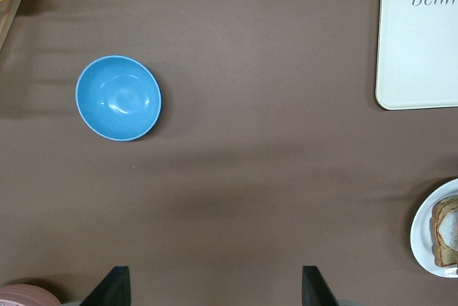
Input: Estimate how far the blue bowl located at (119, 99) sits to the left or right of the gripper tips. Tell me briefly.
Output: Roughly 19.2cm to the left for the blue bowl located at (119, 99).
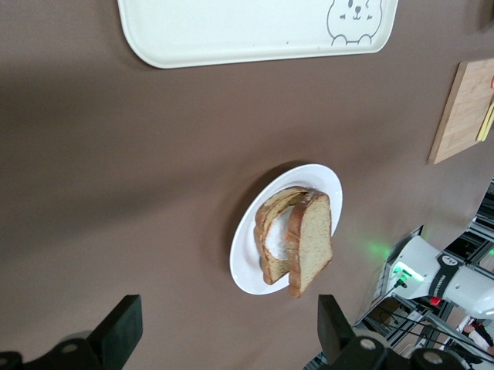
Input: Estimate how far the plate located at (247, 263) sits to the left or right of the gripper tips. Tell me briefly.
Output: Roughly 0.6cm to the right for the plate located at (247, 263).
